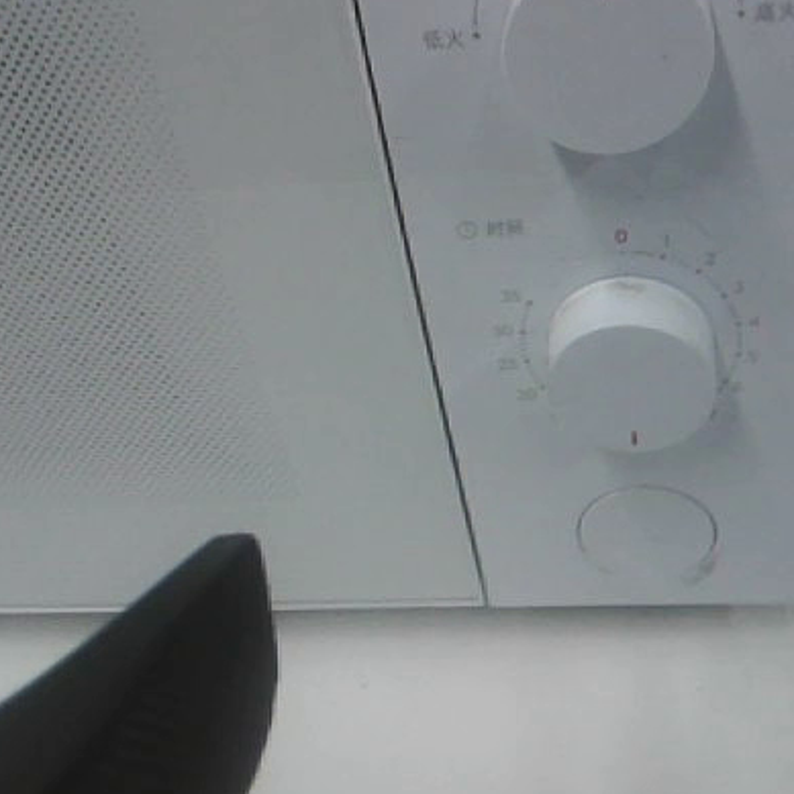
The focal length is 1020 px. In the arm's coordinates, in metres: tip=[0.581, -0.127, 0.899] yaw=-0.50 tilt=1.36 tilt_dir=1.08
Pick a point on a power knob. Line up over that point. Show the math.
Power knob: at (609, 29)
Where the gripper would land: below the image
Error right in the image ≈ 0.015 m
Error up in the image ≈ 0.085 m
Image right, in the arm's axes = (cos(yaw), sin(yaw)) = (cos(-0.50), sin(-0.50)) = (0.878, -0.479)
Image up, in the arm's axes = (-sin(yaw), cos(yaw)) = (0.479, 0.878)
Move = error right · image right + error up · image up = 0.015 · (0.878, -0.479) + 0.085 · (0.479, 0.878) = (0.054, 0.067) m
Goal = tip + move = (0.581, -0.127) + (0.054, 0.067) = (0.635, -0.060) m
Length of the move = √(0.054² + 0.067²) = 0.086 m
Already lined up (within 0.02 m)? 0.086 ≥ 0.02, so no
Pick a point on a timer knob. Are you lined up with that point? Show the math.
Timer knob: at (633, 362)
Where the gripper would land: below the image
Error right in the image ≈ 0.021 m
Error up in the image ≈ 0.088 m
Image right, in the arm's axes = (cos(yaw), sin(yaw)) = (cos(-0.50), sin(-0.50)) = (0.878, -0.479)
Image up, in the arm's axes = (-sin(yaw), cos(yaw)) = (0.479, 0.878)
Move = error right · image right + error up · image up = 0.021 · (0.878, -0.479) + 0.088 · (0.479, 0.878) = (0.061, 0.067) m
Goal = tip + move = (0.581, -0.127) + (0.061, 0.067) = (0.642, -0.060) m
Length of the move = √(0.061² + 0.067²) = 0.091 m
Lined up (within 0.02 m)? 0.091 ≥ 0.02, so no
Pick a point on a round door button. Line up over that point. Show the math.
Round door button: at (646, 533)
Where the gripper would land: below the image
Error right in the image ≈ 0.027 m
Error up in the image ≈ 0.107 m
Image right, in the arm's axes = (cos(yaw), sin(yaw)) = (cos(-0.50), sin(-0.50)) = (0.878, -0.479)
Image up, in the arm's axes = (-sin(yaw), cos(yaw)) = (0.479, 0.878)
Move = error right · image right + error up · image up = 0.027 · (0.878, -0.479) + 0.107 · (0.479, 0.878) = (0.075, 0.081) m
Goal = tip + move = (0.581, -0.127) + (0.075, 0.081) = (0.656, -0.046) m
Length of the move = √(0.075² + 0.081²) = 0.110 m
Already lined up (within 0.02 m)? 0.110 ≥ 0.02, so no
